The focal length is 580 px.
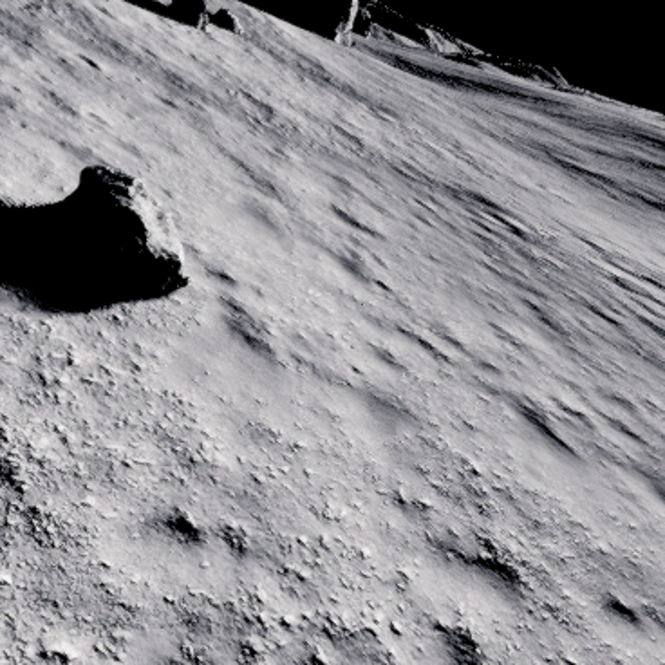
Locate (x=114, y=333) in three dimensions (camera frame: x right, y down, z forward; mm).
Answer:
(-2064, 22, 5763)

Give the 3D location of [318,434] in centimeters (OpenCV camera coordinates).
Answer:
(-12, 102, 571)

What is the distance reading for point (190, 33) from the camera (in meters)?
23.1

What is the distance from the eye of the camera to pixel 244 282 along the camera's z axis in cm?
781

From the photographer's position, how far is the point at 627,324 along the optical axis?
13.6 meters

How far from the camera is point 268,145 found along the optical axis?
1448 cm

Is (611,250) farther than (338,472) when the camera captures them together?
Yes

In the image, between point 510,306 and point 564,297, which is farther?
point 564,297

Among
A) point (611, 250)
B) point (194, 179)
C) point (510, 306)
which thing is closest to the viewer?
point (194, 179)

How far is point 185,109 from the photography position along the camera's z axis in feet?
45.5

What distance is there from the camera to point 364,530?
4847 millimetres

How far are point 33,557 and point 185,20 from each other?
25.5 meters

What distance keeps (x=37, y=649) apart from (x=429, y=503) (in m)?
3.41

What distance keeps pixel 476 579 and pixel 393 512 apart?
92 centimetres

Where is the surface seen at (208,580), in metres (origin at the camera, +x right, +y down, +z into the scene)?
(-0.82, 1.67, 3.89)

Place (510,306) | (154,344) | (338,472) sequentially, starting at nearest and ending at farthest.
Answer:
(338,472) → (154,344) → (510,306)

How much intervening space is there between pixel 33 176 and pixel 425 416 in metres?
5.83

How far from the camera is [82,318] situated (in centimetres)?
575

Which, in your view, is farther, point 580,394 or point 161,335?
point 580,394

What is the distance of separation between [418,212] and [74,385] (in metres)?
11.7

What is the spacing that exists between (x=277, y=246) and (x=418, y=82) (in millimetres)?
44598

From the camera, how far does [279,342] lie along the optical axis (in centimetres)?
689

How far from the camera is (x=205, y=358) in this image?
6.01 metres
